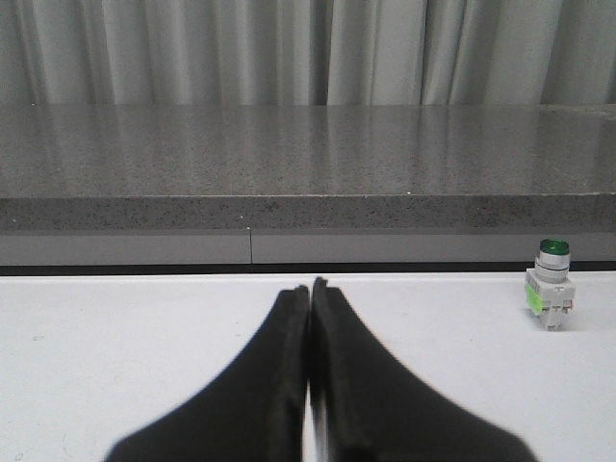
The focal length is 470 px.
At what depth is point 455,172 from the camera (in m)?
0.582

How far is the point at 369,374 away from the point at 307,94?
1067mm

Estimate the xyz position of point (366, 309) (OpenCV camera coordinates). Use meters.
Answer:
(0.058, 0.100, 0.475)

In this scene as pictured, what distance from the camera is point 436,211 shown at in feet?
1.676

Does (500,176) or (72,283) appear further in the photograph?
(500,176)

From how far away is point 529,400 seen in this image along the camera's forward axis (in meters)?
0.358

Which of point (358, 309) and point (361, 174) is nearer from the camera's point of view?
point (358, 309)

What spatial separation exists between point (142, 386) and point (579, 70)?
1.206 m

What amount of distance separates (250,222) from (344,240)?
108mm

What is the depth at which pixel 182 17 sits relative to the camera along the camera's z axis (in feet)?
3.413

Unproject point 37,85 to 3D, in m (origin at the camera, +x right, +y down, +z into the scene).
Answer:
(-0.634, -0.291, 1.111)

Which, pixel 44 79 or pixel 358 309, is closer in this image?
pixel 358 309

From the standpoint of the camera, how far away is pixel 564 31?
3.648 ft

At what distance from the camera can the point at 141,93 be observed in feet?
3.667

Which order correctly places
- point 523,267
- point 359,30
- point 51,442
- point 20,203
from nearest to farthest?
1. point 51,442
2. point 20,203
3. point 523,267
4. point 359,30

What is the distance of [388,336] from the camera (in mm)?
434

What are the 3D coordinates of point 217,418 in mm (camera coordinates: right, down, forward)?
(-13, 29, 65)

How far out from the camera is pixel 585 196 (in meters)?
0.505

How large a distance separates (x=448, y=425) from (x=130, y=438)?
41mm

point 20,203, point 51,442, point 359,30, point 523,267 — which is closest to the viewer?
point 51,442

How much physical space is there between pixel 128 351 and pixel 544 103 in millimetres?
1116

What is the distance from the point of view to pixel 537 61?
3.620ft

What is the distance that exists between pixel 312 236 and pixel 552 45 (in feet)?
2.908
